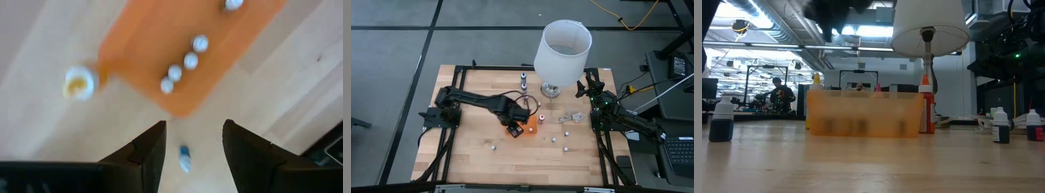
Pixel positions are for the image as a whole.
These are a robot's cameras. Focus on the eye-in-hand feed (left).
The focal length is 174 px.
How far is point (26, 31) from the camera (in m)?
0.230
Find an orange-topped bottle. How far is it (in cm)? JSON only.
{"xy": [79, 83], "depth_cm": 15.9}
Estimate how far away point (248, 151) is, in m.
0.065
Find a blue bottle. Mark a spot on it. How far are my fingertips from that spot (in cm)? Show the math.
Where the fingertips would meet: at (189, 128), depth ≈ 11.0 cm
Blue bottle: at (184, 158), depth ≈ 27.7 cm
Forward = object depth − fingertip depth = 27.7 − 11.0 = 16.7 cm
Right of the fingertips ≈ 0.9 cm
Down from the fingertips ≈ 7.8 cm
Total distance = √(forward² + right² + down²) = √(16.7² + 0.9² + 7.8²) = 18.5 cm
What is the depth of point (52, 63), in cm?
24.5
